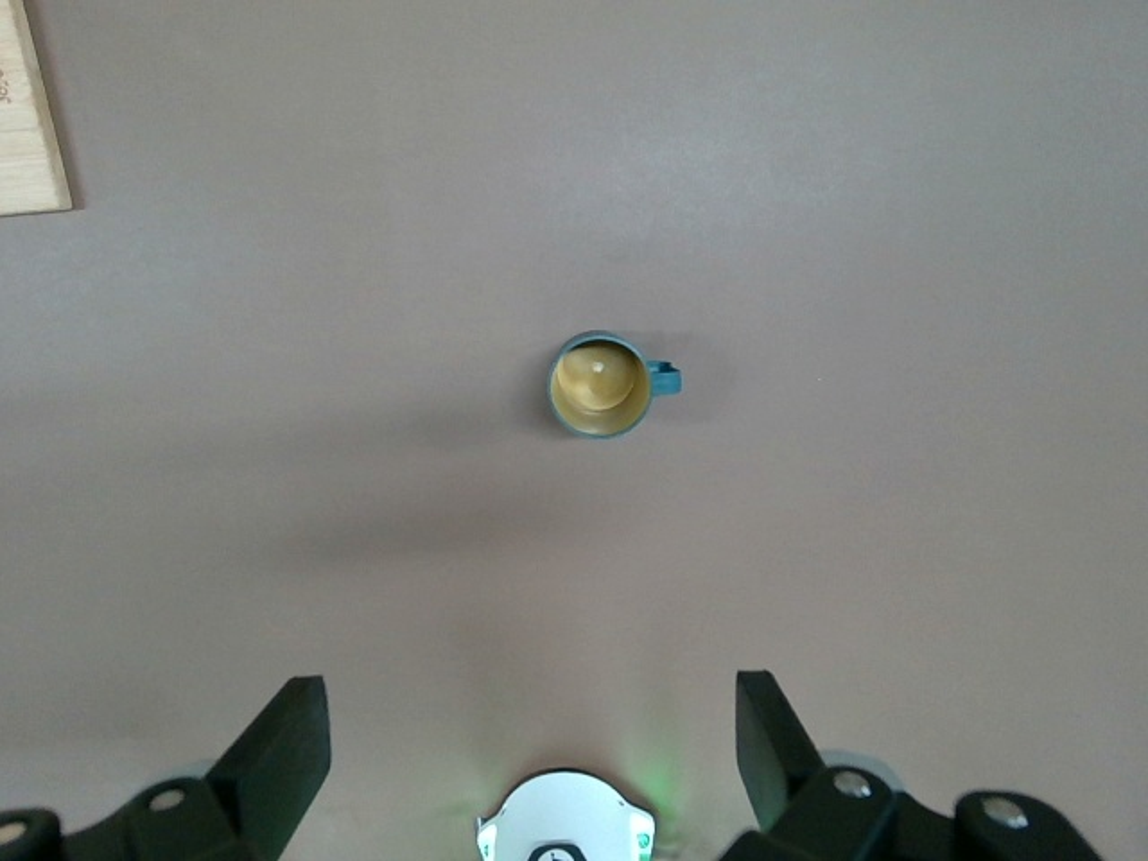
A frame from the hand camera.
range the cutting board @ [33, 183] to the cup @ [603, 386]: 20.7 in.
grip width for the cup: 3.7 in.
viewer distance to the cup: 24.4 in.
